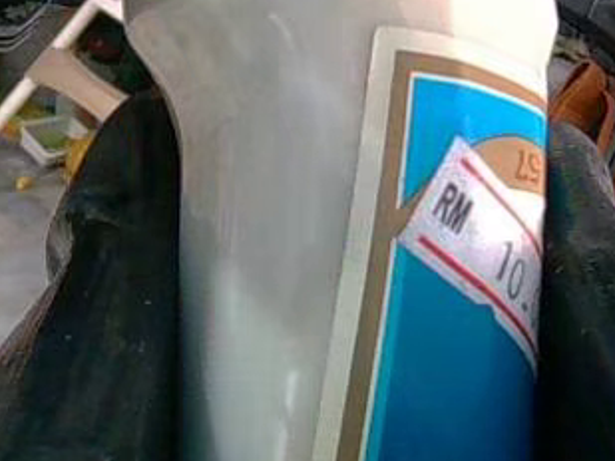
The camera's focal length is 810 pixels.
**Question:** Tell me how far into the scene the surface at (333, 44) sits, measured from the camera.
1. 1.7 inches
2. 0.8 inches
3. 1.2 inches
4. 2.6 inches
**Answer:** 4

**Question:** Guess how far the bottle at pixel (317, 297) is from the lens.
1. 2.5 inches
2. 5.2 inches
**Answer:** 1

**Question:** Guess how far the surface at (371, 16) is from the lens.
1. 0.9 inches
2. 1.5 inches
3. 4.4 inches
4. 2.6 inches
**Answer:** 4

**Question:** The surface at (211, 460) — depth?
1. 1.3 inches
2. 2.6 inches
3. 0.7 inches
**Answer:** 2

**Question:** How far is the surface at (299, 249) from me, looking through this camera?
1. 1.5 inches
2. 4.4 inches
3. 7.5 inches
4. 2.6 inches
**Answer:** 4

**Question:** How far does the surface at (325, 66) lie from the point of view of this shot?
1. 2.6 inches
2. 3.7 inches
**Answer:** 1

